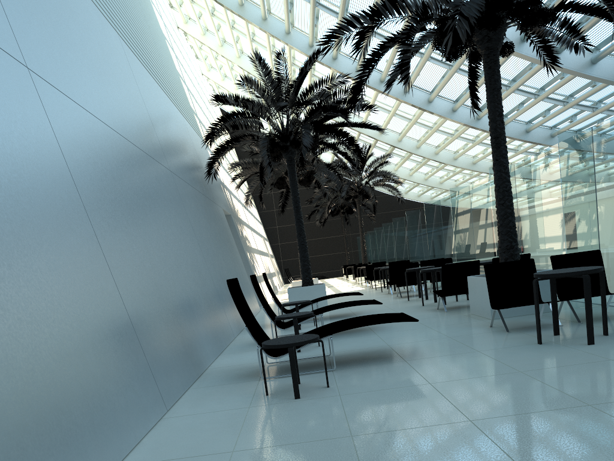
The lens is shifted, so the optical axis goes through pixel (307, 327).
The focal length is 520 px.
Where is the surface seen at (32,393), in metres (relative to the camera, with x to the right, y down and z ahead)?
(-1.54, 0.37, 2.92)

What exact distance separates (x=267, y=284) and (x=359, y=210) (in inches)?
672

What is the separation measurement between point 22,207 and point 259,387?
2786 millimetres

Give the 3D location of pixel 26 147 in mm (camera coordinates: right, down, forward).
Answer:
(-2134, -1370, 3971)

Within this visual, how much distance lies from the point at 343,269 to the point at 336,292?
39.6ft

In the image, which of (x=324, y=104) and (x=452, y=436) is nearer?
(x=452, y=436)

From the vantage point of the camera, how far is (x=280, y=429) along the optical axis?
155 inches

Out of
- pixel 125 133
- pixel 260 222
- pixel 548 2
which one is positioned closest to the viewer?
pixel 125 133

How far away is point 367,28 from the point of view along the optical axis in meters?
9.01

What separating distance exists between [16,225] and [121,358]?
4.39ft

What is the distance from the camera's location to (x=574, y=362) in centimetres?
477

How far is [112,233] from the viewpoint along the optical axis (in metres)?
5.20

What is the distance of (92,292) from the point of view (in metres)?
4.21

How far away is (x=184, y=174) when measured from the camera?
10945mm

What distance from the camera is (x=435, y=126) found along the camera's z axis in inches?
857

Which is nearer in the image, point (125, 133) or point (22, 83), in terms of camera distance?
point (22, 83)

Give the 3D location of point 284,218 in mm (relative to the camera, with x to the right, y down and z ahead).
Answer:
(-1642, -7958, 38176)

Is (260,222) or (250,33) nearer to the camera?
(250,33)

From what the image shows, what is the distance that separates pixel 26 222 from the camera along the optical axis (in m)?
3.55

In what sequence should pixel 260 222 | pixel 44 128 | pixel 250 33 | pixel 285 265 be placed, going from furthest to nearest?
pixel 285 265, pixel 260 222, pixel 250 33, pixel 44 128

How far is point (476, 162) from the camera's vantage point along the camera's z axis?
25137 mm

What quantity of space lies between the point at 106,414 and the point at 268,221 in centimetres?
3550

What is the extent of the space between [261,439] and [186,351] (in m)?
2.83
